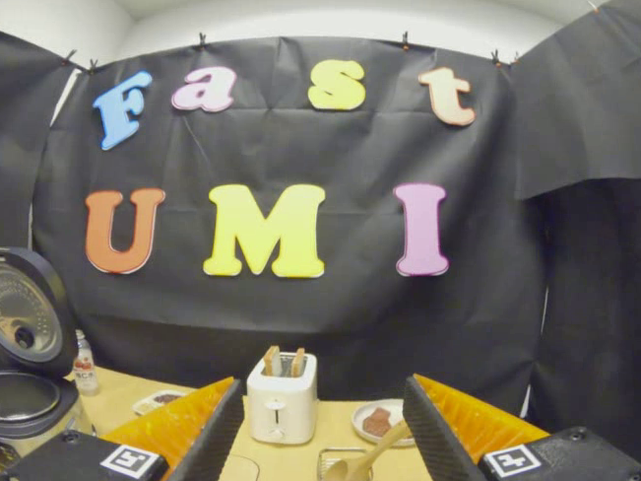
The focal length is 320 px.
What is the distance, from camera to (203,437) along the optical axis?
8.4 centimetres

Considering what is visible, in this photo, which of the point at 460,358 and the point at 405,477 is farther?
the point at 460,358

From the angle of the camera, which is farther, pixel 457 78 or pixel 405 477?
pixel 457 78

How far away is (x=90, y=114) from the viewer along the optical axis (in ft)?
3.056

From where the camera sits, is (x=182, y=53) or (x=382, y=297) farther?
(x=182, y=53)

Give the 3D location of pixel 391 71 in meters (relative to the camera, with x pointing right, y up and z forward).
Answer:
(0.265, 0.725, 1.015)

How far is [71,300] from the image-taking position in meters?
0.830

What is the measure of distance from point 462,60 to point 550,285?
1.034 m

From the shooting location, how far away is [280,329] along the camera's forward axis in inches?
34.66

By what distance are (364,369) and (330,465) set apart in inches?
21.49

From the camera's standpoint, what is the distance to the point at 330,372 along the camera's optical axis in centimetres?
87.9

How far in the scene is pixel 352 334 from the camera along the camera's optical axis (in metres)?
0.890

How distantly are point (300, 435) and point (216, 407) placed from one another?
52.7 cm

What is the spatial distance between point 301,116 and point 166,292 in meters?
0.767

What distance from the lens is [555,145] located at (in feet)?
2.408

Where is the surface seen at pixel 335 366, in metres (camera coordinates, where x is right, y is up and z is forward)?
(0.045, -0.425, 0.882)

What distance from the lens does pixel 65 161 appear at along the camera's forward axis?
877 millimetres

